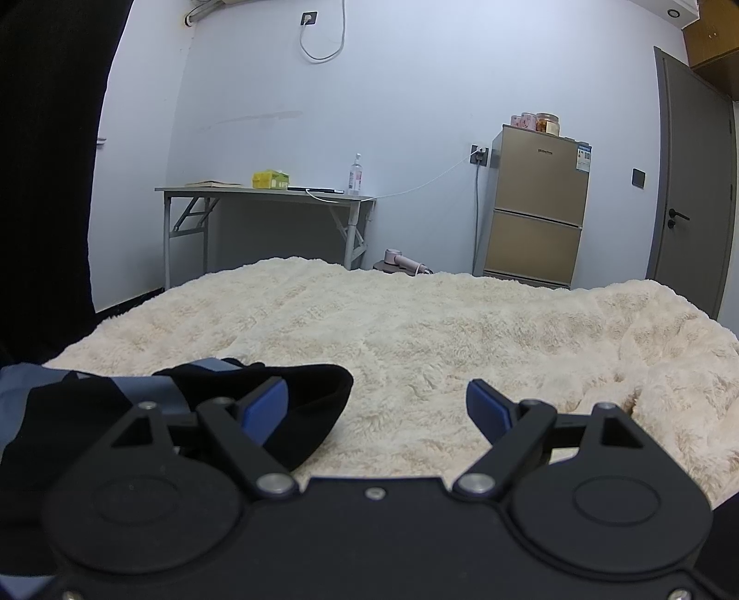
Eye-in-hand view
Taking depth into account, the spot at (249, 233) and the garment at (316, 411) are 1.7m apart.
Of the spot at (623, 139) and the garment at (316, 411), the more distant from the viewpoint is the spot at (623, 139).
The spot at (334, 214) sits 1.4m from the camera.
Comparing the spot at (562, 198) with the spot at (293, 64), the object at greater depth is the spot at (293, 64).
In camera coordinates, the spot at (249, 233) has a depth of 1.8m.
